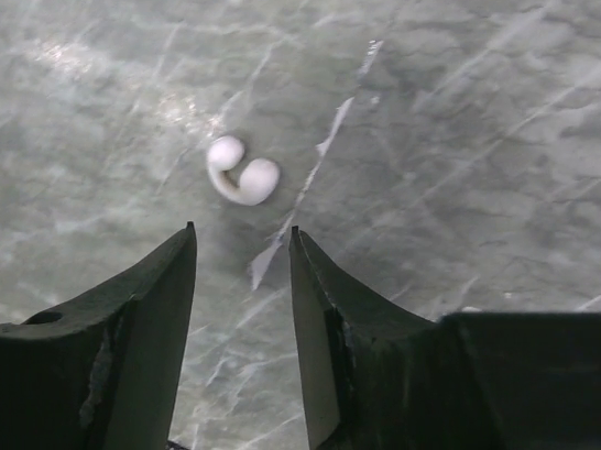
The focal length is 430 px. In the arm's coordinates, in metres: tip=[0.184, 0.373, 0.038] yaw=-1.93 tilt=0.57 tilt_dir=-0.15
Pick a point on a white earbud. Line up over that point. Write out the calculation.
White earbud: at (260, 176)
Spot straight below the gripper: (252, 213)
Offset right in the picture: about 0.004 m
Offset up in the picture: about 0.016 m
Picture right, in the arm's axes = (cos(yaw), sin(yaw)) = (cos(-1.93), sin(-1.93)) = (-0.352, -0.936)
Picture up, in the arm's axes = (-sin(yaw), cos(yaw)) = (0.936, -0.352)
Move = offset right * picture right + offset up * picture up = 0.004 * (-0.352, -0.936) + 0.016 * (0.936, -0.352) = (0.014, -0.009) m
New position = tip + move = (0.184, 0.373) + (0.014, -0.009) = (0.198, 0.364) m
Length of the move = sqrt(0.014^2 + (-0.009)^2) = 0.017 m
Lined up already (within 0.02 m)? 0.017 < 0.02, so yes
